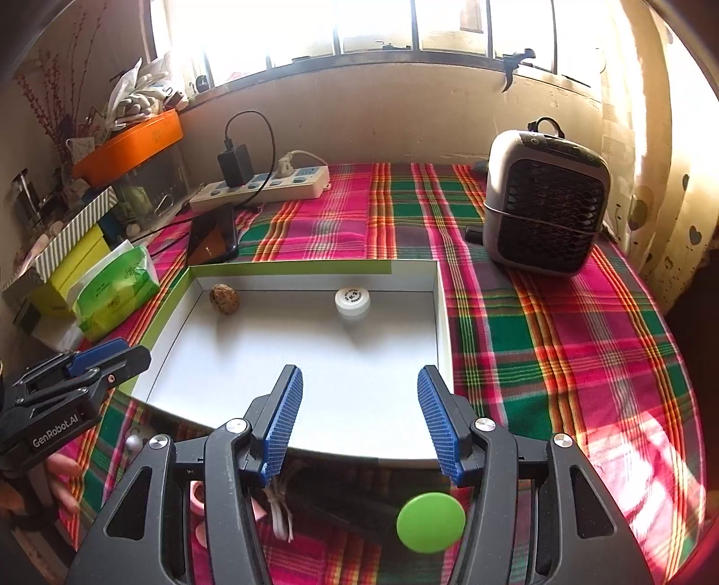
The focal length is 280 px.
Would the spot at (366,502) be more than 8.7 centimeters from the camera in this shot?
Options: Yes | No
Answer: Yes
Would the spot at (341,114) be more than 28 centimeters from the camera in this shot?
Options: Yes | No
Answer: Yes
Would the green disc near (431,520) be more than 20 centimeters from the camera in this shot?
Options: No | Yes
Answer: No
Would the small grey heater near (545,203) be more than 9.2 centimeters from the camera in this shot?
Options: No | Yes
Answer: Yes
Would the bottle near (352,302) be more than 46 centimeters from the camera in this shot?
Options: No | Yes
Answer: No
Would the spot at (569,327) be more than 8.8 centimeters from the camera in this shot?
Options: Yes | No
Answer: Yes
